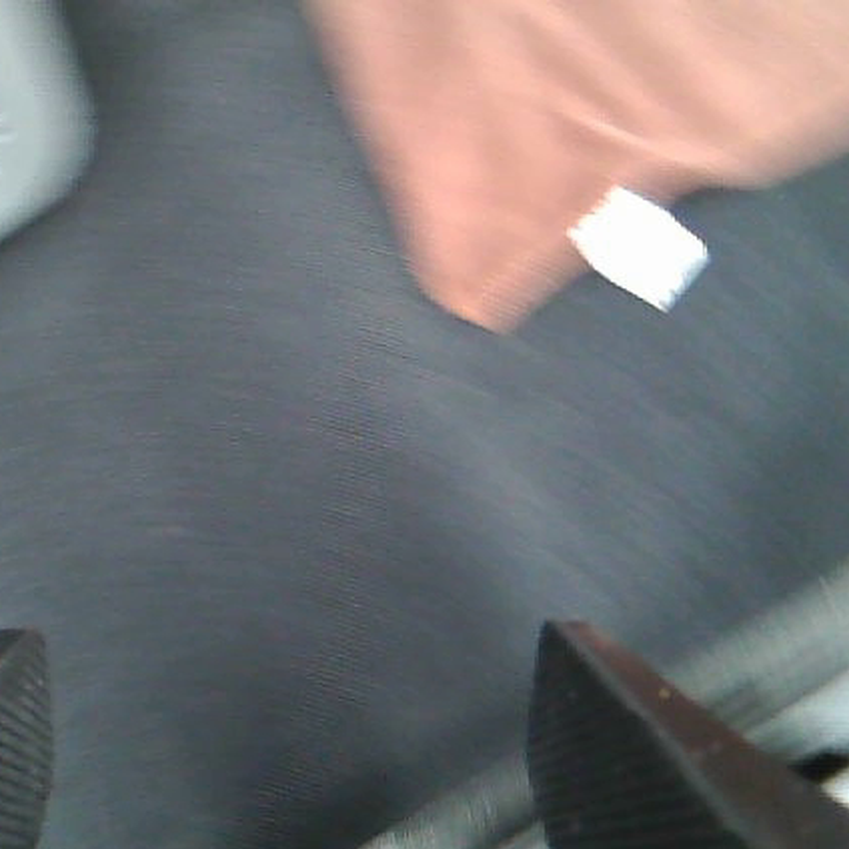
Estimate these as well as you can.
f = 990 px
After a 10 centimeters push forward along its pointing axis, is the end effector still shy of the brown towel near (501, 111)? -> Yes.
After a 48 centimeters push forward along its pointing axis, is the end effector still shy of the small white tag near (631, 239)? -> No.
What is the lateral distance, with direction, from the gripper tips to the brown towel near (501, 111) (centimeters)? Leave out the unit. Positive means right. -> 8.1
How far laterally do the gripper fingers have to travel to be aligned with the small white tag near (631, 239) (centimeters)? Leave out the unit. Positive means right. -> 12.3
